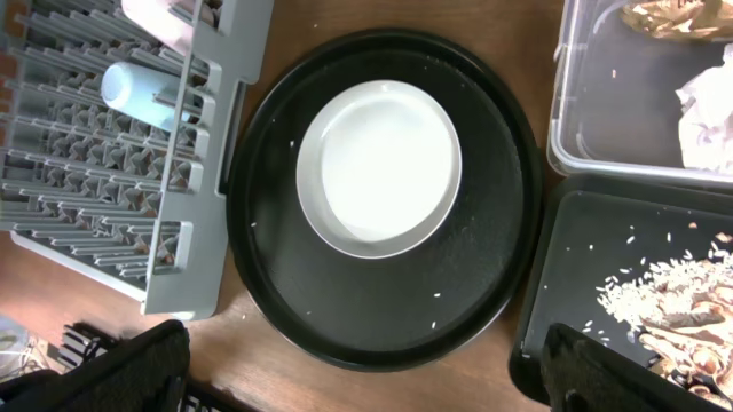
* **the white napkin located at (706,93) lateral side relative to the gripper:** Right
* **Hand cam up/down from the gripper axis for the white napkin located at (706,93):** Up
